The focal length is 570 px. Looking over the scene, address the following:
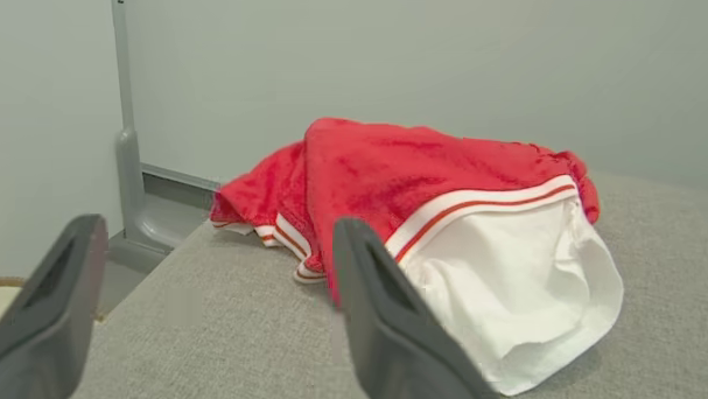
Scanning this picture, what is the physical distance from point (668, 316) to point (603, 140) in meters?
0.52

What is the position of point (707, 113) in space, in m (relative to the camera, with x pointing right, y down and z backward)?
(0.408, -0.102, -0.792)

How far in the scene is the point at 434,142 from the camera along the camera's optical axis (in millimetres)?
360

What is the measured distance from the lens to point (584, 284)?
0.31 m

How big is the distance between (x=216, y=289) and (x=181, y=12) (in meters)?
0.70

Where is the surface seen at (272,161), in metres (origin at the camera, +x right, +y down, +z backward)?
(-0.056, -0.027, -0.394)

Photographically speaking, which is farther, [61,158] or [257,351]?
[61,158]

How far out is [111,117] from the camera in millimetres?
744

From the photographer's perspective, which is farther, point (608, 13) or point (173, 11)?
point (173, 11)

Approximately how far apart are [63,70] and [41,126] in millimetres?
76

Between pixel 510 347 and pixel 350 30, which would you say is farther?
pixel 350 30

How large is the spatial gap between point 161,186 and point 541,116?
65.6 centimetres

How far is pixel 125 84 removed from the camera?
2.504 feet

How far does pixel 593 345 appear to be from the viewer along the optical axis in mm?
329

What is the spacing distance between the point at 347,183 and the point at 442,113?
54.7 cm

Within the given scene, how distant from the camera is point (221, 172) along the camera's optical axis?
101.2 centimetres

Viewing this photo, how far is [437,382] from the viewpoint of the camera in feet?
0.25

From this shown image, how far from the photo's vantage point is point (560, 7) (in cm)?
77.7

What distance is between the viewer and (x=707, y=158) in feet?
2.67

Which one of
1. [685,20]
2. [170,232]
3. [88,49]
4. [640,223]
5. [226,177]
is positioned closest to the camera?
[640,223]

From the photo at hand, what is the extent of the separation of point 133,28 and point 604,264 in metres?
0.86

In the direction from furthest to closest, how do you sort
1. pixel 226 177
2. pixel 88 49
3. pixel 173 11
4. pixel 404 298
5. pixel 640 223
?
pixel 226 177
pixel 173 11
pixel 88 49
pixel 640 223
pixel 404 298

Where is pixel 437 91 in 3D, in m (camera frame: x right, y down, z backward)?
(0.112, -0.152, -0.858)
